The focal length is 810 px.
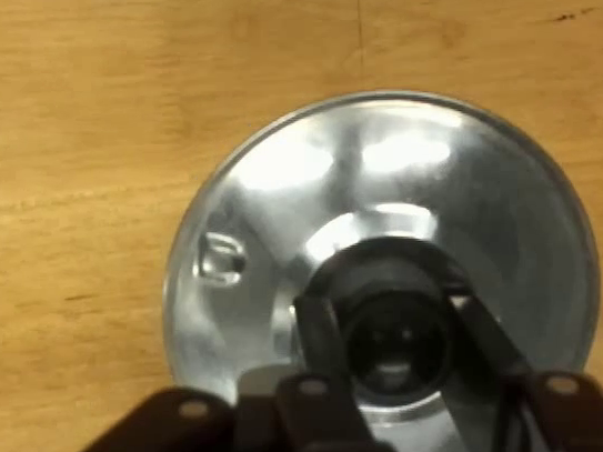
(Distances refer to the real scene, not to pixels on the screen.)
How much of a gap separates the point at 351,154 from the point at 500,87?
13.8cm

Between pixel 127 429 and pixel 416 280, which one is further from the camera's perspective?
pixel 416 280

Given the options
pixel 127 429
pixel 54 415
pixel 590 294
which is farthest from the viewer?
pixel 54 415

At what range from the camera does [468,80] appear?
11.28 inches

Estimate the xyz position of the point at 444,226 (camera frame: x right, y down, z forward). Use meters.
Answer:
(0.029, 0.000, 0.171)

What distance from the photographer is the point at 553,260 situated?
17.6cm

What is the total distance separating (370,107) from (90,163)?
143 millimetres

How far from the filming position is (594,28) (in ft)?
0.939

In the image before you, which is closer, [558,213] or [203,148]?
[558,213]

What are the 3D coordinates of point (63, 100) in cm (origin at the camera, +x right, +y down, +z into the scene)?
(-8.1, -4.3, 27.5)

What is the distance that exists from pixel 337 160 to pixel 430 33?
0.130 m

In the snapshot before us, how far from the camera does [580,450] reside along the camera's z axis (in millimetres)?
106

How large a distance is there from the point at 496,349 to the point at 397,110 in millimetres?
52

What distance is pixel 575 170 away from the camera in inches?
11.74

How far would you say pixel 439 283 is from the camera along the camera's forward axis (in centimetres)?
16.6

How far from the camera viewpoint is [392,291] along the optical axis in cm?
16.0

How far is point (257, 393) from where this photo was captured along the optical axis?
0.434 feet
